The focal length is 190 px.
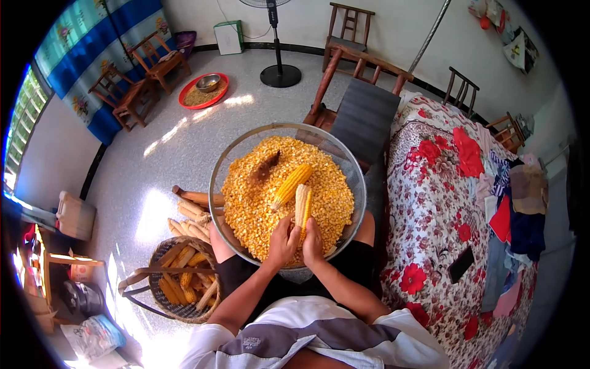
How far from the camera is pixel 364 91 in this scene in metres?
0.711

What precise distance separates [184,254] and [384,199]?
100.4 cm

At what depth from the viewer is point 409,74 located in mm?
601

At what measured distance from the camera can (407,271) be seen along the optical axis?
522 millimetres

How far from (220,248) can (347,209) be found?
1.402ft

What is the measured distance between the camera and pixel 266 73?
1.535 metres

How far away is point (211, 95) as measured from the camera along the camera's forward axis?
1.361 m

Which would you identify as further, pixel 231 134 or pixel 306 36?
pixel 306 36

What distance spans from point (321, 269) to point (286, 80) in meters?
1.472

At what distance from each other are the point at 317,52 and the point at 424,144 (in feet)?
5.053

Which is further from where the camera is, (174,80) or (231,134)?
(174,80)

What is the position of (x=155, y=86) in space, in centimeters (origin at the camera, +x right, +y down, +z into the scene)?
(-129.6, -93.5, 124.4)

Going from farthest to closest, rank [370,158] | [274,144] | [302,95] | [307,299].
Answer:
[302,95]
[370,158]
[274,144]
[307,299]

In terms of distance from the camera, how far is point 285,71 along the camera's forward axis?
1.402m

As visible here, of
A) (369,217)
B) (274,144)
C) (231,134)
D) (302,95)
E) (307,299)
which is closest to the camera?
(307,299)

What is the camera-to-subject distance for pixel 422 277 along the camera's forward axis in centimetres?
45.6

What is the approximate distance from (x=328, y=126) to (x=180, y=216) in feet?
3.202

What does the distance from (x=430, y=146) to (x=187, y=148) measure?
1460mm

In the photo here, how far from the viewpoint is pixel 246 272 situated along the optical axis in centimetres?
51.4

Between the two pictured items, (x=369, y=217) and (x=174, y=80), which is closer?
(x=369, y=217)

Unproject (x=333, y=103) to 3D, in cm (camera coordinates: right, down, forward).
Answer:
(31.9, -65.4, 137.7)

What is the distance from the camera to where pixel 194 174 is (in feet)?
3.637

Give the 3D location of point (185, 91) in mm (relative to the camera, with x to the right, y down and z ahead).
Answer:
(-998, -879, 1388)
